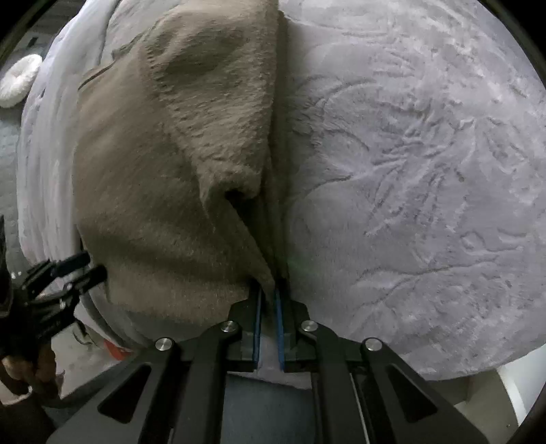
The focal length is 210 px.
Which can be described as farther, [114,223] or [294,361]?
[114,223]

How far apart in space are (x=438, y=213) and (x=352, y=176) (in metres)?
0.052

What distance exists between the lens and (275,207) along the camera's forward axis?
0.359ft

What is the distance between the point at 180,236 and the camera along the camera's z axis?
0.391 feet

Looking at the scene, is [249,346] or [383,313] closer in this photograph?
[249,346]

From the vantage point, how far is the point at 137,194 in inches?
4.72

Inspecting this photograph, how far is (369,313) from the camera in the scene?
0.341 feet

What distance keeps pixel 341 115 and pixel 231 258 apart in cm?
9.8

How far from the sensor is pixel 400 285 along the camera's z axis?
96 mm

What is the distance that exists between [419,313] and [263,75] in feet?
0.512

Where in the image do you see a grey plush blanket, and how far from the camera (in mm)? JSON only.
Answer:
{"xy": [410, 171], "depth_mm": 86}

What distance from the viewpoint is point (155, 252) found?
12.7 centimetres

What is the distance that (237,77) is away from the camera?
0.087m

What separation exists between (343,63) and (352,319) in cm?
15.2

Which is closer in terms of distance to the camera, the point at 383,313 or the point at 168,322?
the point at 383,313

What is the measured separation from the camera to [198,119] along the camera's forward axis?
0.096m

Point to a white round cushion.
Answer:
(19, 82)

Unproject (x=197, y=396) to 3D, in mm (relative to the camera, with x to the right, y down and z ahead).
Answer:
(-21, 48, 44)

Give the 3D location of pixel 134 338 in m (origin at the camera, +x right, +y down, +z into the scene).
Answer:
(-0.156, 0.126, 0.184)
